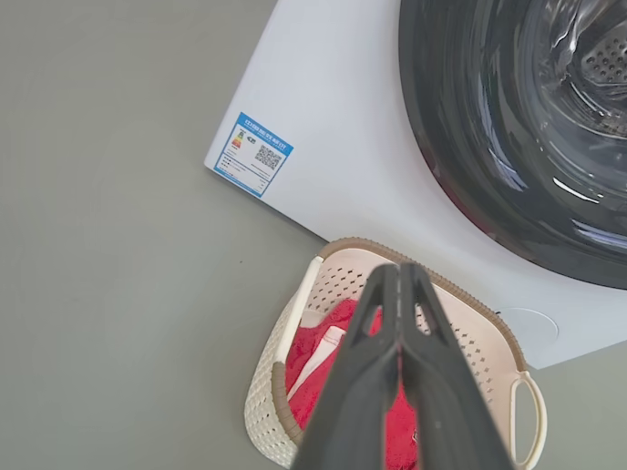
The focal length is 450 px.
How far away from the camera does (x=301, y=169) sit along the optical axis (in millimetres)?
557

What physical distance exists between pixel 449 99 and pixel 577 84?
0.422 feet

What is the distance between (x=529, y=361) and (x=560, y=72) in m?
0.501

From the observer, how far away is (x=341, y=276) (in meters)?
0.521

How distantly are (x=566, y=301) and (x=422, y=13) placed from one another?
0.428 metres

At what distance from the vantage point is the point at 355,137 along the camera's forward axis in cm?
48.7

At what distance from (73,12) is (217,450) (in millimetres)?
630

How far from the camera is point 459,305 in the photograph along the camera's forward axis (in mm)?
540

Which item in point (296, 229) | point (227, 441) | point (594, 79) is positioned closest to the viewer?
point (594, 79)

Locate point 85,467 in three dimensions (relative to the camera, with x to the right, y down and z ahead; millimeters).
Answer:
(-198, 204, 439)

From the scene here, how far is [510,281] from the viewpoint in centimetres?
56.2

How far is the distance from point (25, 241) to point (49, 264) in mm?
35

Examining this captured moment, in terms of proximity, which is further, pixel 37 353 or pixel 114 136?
pixel 114 136

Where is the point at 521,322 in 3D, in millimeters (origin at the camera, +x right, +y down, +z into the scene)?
(302, 131, 619)

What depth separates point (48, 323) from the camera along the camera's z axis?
1.581 feet

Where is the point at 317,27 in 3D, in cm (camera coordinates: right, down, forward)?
(0.3, -19.4, 41.2)

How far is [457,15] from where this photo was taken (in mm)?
328

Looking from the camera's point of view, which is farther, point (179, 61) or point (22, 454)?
point (179, 61)

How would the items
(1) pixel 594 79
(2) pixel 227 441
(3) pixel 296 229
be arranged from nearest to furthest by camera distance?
(1) pixel 594 79, (2) pixel 227 441, (3) pixel 296 229

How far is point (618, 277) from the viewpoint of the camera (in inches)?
17.15

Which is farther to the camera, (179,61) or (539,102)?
(179,61)

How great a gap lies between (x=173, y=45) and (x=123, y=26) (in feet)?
0.234

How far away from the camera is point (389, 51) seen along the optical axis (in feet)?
1.298
